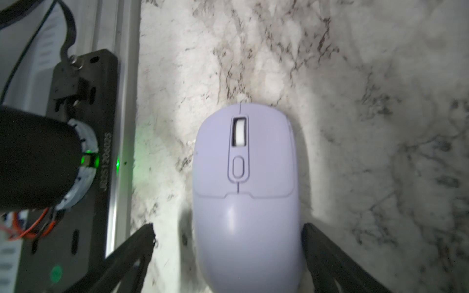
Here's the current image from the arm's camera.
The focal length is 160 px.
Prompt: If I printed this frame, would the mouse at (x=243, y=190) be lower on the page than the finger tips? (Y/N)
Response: N.

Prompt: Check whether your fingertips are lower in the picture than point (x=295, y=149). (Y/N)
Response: Y.

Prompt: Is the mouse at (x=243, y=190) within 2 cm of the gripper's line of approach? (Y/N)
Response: N.

